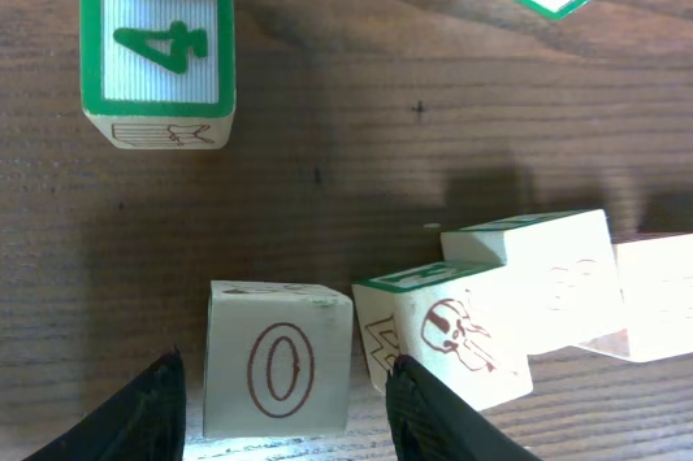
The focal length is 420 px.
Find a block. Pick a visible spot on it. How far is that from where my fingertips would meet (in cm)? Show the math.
Where the fingertips would meet: pixel (283, 377), depth ≈ 9.5 cm
Block: pixel (280, 323), depth ≈ 8.5 cm
Forward = object depth − fingertip depth = 8.5 − 9.5 = -1.0 cm
Right of the fingertips ≈ -0.1 cm
Down from the fingertips ≈ -1.4 cm
Total distance = √(forward² + right² + down²) = √((-1.0)² + (-0.1)² + (-1.4)²) = 1.7 cm
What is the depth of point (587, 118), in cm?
13.8
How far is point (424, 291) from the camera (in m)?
0.093
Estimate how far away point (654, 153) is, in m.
0.143
